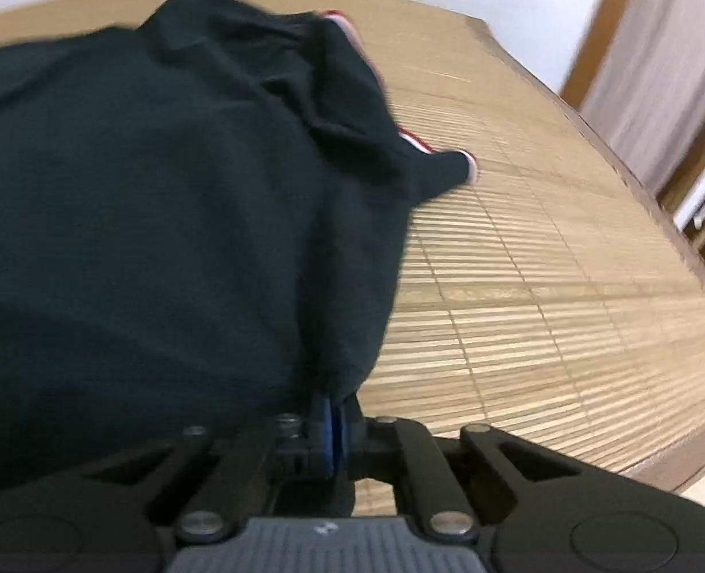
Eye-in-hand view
- In this picture, how far from the camera is the spot at pixel (563, 473) (centimetres)?
- ~7.5 centimetres
- How far is it from the spot at pixel (231, 462) over to the spot at pixel (509, 490) (centimetres)?
- ~5.4 centimetres
- Depth estimate for the spot at pixel (572, 470), please. Use centimetres.
- ~7.4 centimetres
- Out of the spot at pixel (259, 533) and the spot at pixel (231, 462), which one is the farther away?
- The spot at pixel (231, 462)
- Give an estimate of the distance between the spot at pixel (563, 473) and the spot at pixel (553, 500). Use centimetres.
- ~1.6 centimetres
- Please report the distance between the lens and the spot at pixel (553, 500). Use centimetres.
- ~6.1 centimetres
- How far is the spot at pixel (571, 490) from where the picture was taken (centimetres)?
- ~6.3 centimetres
- Estimate depth: the spot at pixel (509, 490). Use centimetres.
- ~6.7 centimetres
